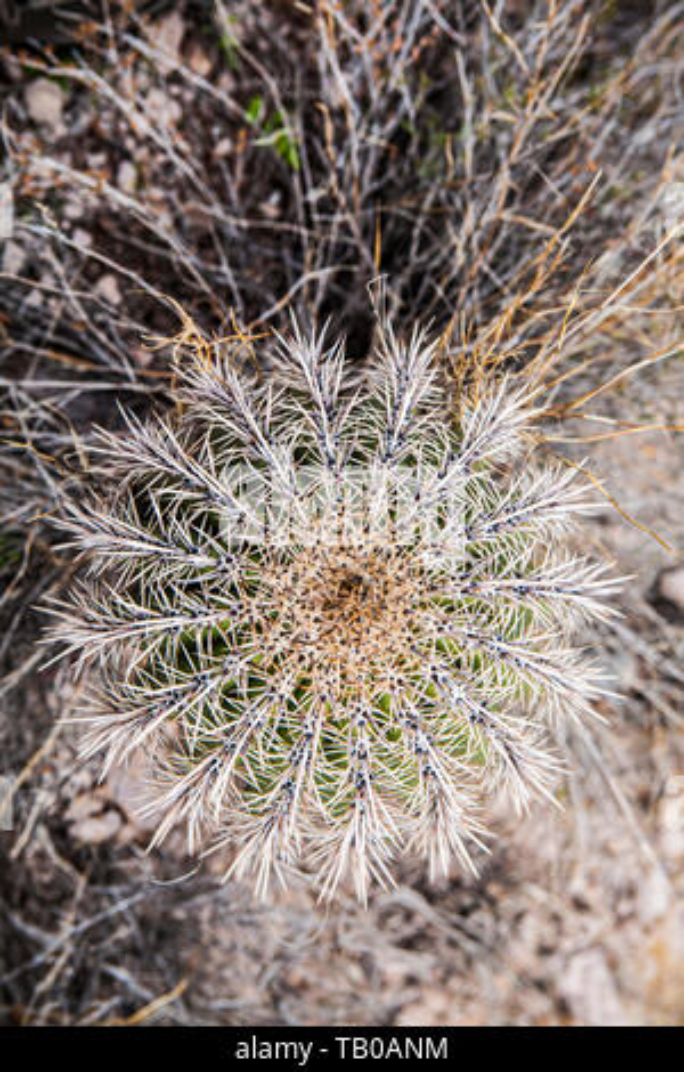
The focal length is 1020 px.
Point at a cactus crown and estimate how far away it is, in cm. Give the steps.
Pixel: (329, 607)
Edge pixels: (270, 347), (388, 881)
Size in the image = √((388 - 270)² + (881 - 347)²) = 547 px
Actual size ≈ 27.0 cm
Depth = focal length · actual size / size in the image = 1020 · 27.0 / 547 = 50.3 cm
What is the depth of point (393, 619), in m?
0.479
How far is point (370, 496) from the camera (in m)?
0.486
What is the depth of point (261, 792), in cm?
51.9
